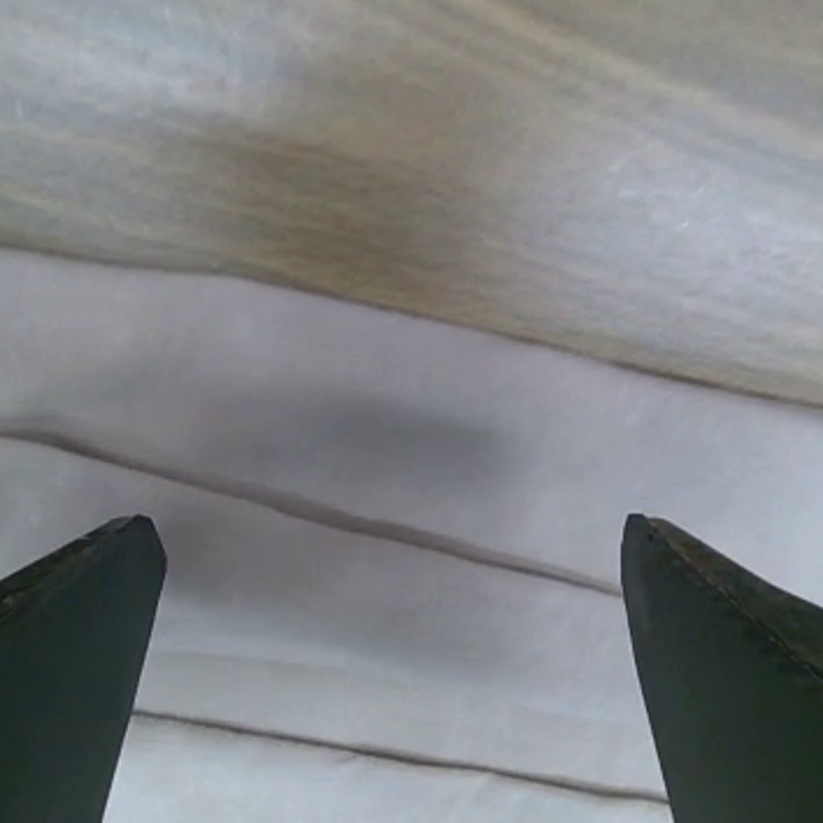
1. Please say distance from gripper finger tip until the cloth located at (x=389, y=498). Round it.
The straight-line distance between the gripper tips and the cloth located at (x=389, y=498) is 3cm.
